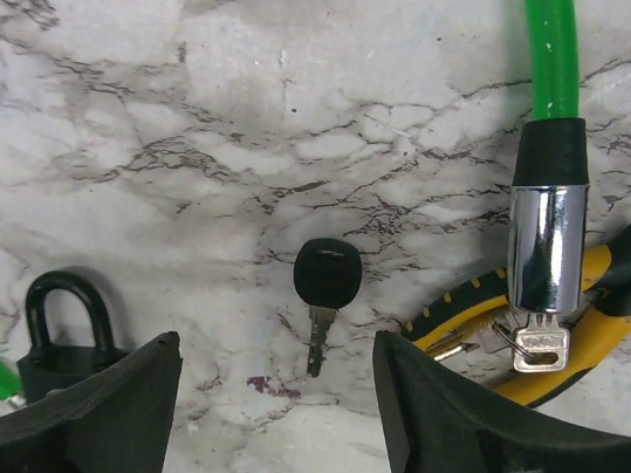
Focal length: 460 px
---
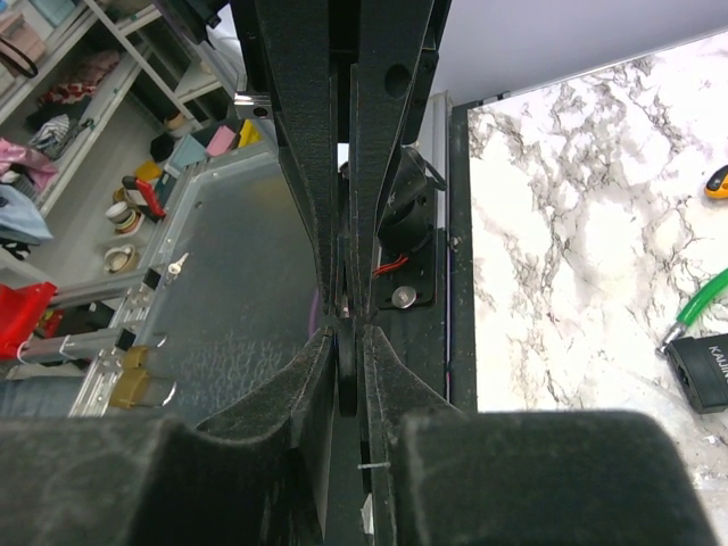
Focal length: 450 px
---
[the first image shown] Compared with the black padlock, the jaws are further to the right in the image.
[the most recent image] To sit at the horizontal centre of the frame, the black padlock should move left.
